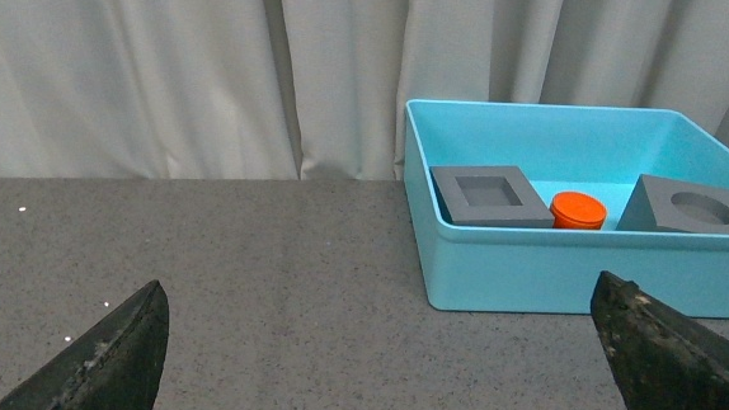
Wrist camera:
For the next grasp on the blue box at (561, 265), shift left or shift right?
right
For the next grasp on the square-recess gray cube at (488, 196), shift left or shift right?
right
